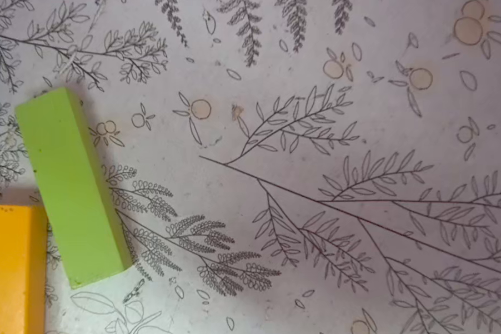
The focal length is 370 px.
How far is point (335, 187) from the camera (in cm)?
15.3
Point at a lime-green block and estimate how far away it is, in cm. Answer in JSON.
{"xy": [86, 227], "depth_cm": 15.2}
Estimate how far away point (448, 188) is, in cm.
14.8
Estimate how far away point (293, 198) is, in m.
0.156
